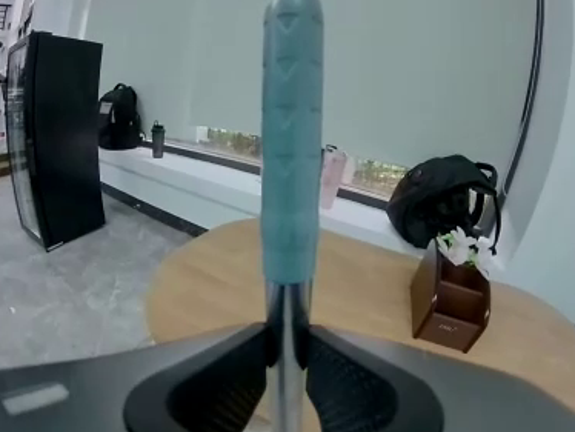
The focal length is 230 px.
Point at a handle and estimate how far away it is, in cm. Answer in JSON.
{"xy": [292, 20], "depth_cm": 7.0}
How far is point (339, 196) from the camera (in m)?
1.184
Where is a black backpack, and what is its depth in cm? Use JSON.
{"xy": [119, 105], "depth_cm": 136.1}
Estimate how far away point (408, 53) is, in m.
0.792
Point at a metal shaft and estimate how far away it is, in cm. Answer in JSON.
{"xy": [289, 302], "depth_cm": 9.4}
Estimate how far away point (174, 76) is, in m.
1.274
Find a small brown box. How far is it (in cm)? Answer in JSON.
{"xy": [449, 295], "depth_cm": 32.0}
